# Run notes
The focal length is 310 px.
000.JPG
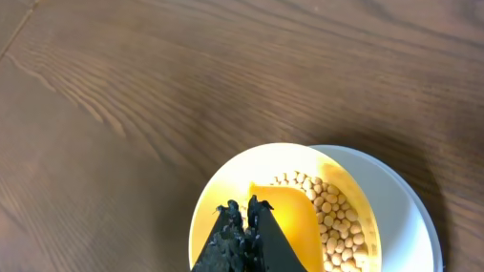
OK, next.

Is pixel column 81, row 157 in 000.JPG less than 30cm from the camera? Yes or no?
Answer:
No.
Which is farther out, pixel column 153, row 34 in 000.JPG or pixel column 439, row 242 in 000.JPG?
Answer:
Pixel column 153, row 34 in 000.JPG.
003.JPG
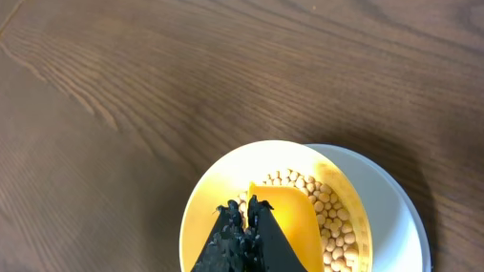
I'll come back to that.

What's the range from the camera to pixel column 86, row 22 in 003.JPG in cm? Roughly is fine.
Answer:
About 52cm.
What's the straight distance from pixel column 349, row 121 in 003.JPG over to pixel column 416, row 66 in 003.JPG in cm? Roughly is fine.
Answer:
About 7cm.
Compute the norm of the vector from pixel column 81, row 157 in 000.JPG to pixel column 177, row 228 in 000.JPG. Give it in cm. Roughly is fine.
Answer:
About 20cm.
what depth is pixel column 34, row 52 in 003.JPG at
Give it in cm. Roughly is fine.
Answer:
About 55cm.
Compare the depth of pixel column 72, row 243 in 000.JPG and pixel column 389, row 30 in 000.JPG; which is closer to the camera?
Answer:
Pixel column 389, row 30 in 000.JPG.
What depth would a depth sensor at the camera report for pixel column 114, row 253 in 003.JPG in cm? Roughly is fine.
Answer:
About 33cm.
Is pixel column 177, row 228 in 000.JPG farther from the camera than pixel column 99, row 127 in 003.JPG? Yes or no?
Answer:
No.
